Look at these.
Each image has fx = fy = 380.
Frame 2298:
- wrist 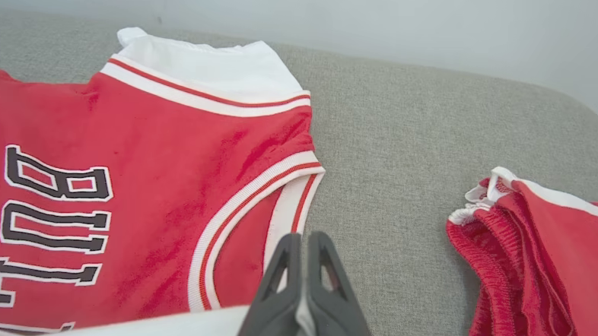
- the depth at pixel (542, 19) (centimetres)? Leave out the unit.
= 49.5
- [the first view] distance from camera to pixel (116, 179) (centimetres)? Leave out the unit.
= 24.0
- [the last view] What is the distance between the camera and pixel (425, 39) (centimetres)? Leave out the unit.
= 53.1
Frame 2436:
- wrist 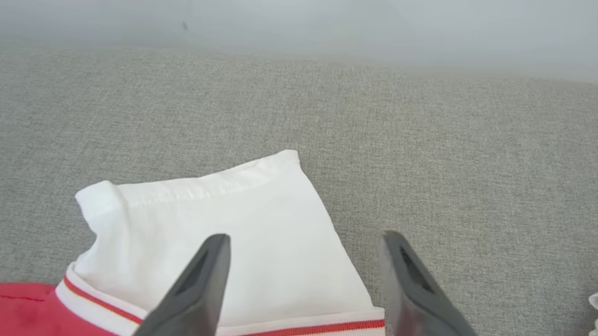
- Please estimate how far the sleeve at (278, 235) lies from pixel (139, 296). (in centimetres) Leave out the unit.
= 7.5
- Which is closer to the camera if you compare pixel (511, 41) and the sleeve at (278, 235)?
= sleeve at (278, 235)
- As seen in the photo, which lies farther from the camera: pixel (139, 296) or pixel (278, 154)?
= pixel (278, 154)
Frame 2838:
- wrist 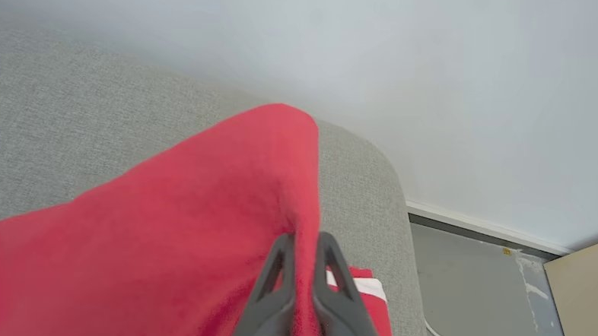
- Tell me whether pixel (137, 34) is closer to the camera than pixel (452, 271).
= yes
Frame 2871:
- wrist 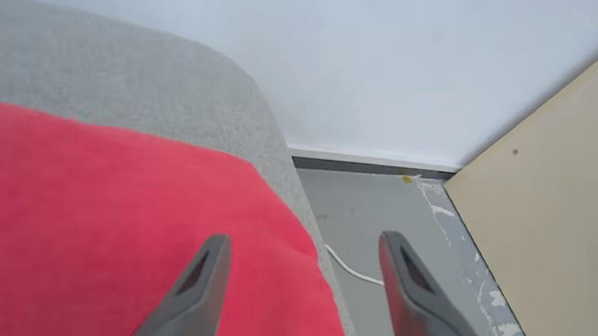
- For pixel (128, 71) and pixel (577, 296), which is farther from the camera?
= pixel (577, 296)
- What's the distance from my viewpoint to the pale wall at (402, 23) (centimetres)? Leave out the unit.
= 61.2
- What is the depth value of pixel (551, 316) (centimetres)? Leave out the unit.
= 78.6
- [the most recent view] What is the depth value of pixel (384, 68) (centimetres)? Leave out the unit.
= 67.3
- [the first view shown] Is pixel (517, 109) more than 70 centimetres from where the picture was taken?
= no
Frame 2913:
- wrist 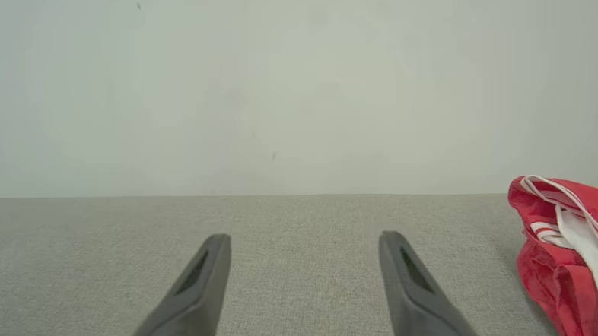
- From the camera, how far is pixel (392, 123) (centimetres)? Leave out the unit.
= 61.6
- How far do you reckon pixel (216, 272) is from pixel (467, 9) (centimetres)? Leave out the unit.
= 58.3
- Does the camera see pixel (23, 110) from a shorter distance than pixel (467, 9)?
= no
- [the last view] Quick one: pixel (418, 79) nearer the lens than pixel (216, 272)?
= no
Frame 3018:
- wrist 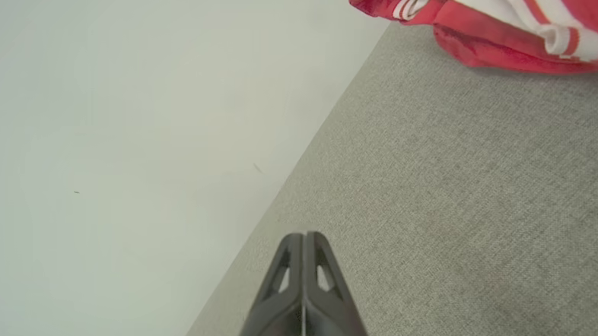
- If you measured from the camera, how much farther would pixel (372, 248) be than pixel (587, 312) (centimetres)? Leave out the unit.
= 13.2
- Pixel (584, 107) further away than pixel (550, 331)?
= yes
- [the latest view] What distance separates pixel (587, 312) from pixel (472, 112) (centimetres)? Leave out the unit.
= 14.8
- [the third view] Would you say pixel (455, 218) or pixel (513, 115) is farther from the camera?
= pixel (455, 218)
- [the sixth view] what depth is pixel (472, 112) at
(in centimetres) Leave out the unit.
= 24.9
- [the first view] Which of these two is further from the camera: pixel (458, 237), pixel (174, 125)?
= pixel (174, 125)
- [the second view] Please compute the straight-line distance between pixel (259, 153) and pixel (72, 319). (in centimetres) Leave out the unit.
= 14.1
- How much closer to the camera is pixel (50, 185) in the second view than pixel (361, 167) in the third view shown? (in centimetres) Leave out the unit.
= 18.8
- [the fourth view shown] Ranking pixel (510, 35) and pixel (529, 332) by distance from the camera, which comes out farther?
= pixel (529, 332)
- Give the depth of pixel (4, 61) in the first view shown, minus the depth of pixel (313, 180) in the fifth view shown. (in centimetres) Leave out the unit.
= -35.1
